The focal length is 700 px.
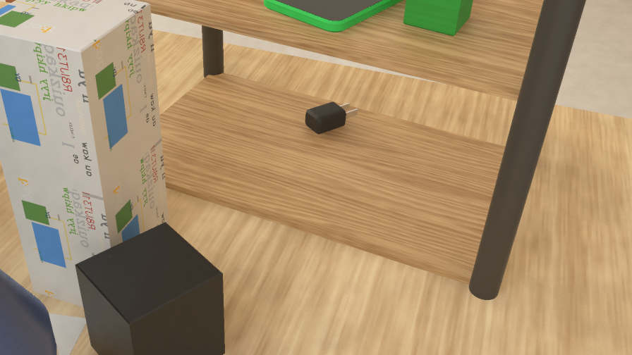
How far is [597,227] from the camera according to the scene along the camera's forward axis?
577 millimetres

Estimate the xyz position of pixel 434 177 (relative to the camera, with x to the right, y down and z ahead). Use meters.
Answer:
(0.103, 0.000, 0.611)

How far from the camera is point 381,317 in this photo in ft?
1.585

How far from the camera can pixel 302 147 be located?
2.087 ft

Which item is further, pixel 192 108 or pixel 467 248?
pixel 192 108

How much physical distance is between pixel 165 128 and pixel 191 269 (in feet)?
0.881

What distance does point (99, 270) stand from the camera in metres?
0.403

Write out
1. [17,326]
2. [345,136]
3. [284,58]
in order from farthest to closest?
[284,58], [345,136], [17,326]

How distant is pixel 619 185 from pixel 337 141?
0.839ft

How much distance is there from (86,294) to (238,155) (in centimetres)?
23.6

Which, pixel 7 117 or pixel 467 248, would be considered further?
pixel 467 248

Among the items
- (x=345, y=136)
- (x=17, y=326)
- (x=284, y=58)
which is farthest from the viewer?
(x=284, y=58)

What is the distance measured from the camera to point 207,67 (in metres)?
0.732

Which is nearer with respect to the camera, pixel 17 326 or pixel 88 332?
pixel 17 326

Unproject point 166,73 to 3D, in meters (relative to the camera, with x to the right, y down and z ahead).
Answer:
(-0.159, -0.111, 0.746)

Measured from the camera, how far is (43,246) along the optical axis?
17.74 inches

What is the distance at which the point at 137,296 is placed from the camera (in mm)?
388

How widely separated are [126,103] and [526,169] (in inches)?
9.63

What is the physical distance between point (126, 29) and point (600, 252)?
0.393m

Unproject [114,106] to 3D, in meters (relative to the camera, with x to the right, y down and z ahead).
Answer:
(-0.113, -0.040, 0.395)

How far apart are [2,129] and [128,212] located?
0.088 meters

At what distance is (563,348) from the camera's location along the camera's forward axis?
470mm

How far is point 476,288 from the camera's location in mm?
501
